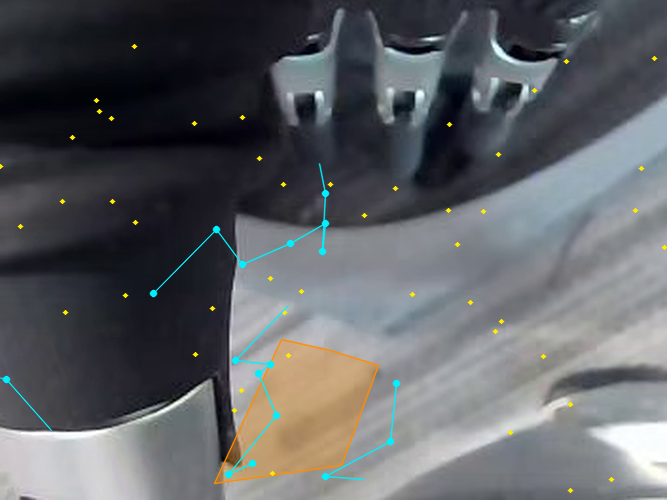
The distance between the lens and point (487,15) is 104 millimetres.
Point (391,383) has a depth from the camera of 579 millimetres.
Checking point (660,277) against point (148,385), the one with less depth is point (148,385).
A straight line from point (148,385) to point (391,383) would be 535 millimetres long.
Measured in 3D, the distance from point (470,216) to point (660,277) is 403 millimetres.
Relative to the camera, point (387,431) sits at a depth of 569 millimetres.
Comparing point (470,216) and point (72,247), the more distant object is point (470,216).
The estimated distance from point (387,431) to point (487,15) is 517 millimetres.
